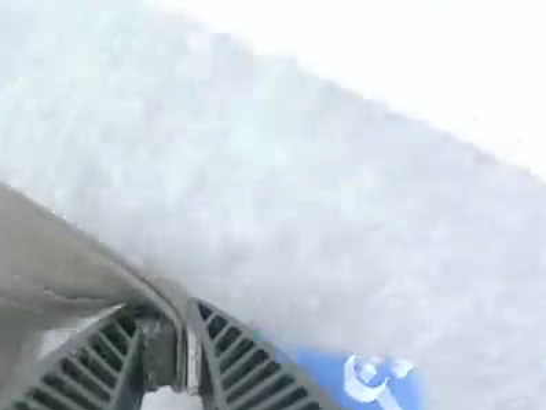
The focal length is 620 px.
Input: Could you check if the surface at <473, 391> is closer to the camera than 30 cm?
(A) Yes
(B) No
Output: (B) No
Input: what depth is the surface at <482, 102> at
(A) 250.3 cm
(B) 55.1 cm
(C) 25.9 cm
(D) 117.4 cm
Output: (B) 55.1 cm
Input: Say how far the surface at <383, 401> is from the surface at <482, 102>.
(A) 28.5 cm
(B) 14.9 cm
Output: (A) 28.5 cm
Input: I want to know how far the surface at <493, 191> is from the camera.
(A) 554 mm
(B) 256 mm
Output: (A) 554 mm
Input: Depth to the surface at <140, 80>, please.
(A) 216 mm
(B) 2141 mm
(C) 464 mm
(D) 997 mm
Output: (C) 464 mm
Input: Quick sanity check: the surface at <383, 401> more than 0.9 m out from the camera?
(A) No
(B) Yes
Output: (A) No
